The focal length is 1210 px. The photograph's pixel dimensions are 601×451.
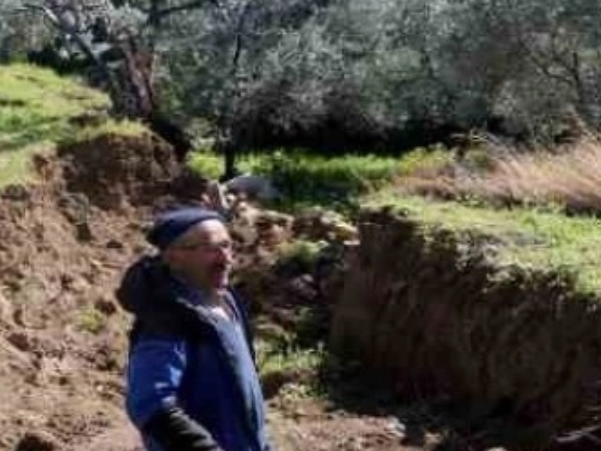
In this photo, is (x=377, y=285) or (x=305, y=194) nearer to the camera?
(x=377, y=285)

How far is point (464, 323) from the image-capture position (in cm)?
859

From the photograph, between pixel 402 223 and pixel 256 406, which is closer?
pixel 256 406

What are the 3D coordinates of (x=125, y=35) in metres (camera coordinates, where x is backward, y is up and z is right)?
(-20.05, 3.16, -2.90)

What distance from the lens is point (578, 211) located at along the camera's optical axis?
1062cm

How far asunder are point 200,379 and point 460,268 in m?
4.72

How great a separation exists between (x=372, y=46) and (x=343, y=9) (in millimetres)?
920

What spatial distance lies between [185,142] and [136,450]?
38.9 feet

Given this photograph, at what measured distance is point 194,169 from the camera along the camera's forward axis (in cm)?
1812

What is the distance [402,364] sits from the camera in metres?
9.38

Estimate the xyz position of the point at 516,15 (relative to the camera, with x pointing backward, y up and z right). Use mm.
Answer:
(-17464, 3057, 3150)

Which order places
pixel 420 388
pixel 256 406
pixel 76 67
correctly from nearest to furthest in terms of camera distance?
pixel 256 406 → pixel 420 388 → pixel 76 67

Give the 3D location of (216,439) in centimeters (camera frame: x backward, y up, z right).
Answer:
(-447, -78, -31)

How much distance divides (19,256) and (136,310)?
291 inches

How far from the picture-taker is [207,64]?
18.8 metres

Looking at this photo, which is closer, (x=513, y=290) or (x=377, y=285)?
(x=513, y=290)

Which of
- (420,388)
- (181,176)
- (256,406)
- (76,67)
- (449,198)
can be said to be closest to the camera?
(256,406)

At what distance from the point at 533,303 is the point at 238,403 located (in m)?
3.78

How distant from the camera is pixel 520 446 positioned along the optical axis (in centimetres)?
727

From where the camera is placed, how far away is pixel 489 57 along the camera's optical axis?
1808cm

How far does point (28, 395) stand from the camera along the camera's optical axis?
8759mm

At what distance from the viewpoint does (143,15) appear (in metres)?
20.0

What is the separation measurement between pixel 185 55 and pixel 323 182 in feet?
10.8
